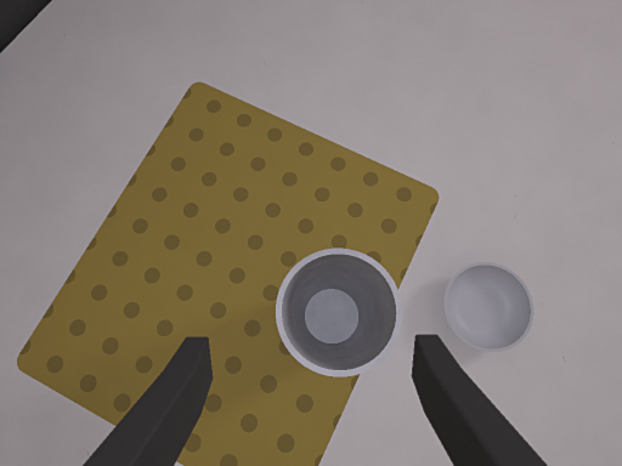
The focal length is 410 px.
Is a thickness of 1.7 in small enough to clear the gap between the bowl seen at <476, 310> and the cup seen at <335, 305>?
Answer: yes
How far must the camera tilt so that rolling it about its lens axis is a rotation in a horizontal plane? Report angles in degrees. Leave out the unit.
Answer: 13
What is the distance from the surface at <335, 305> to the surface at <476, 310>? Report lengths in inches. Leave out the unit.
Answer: 5.6
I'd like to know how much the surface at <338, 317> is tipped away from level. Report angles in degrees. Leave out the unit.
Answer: 0
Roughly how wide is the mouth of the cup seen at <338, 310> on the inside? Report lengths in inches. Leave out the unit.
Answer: 3.2
